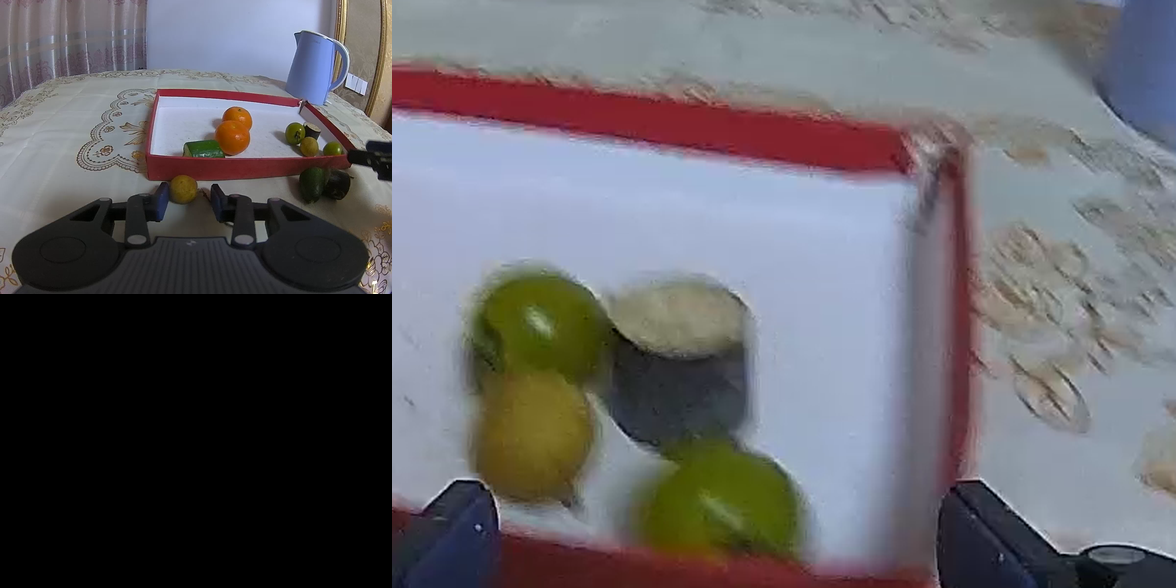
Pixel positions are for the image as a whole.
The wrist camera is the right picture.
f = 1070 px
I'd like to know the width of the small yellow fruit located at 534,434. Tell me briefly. I'd estimate 2.7 cm.
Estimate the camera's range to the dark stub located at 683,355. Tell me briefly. 23.4 cm, roughly.
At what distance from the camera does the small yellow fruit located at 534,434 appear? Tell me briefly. That's 22.0 cm.
